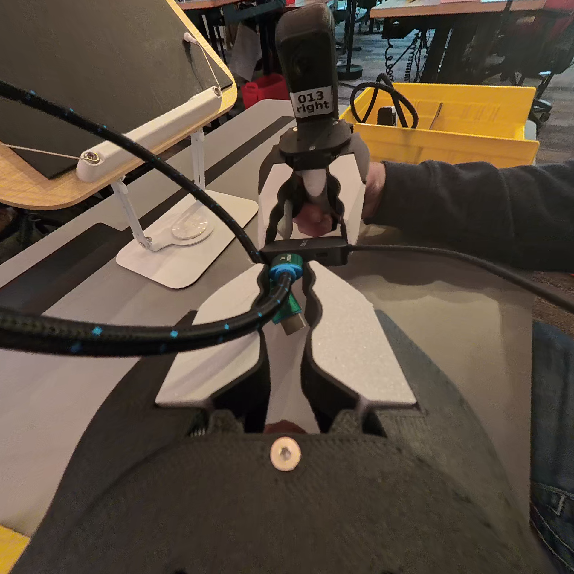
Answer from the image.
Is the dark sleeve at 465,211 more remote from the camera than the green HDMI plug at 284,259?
Yes.

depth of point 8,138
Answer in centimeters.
Approx. 20.5 cm.

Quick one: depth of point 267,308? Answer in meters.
Approx. 0.084 m.

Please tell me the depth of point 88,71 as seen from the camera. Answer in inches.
Approx. 9.8 in.

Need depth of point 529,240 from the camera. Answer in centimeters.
Approx. 28.6 cm.

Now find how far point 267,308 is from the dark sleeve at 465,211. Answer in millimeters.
Approx. 321 mm.

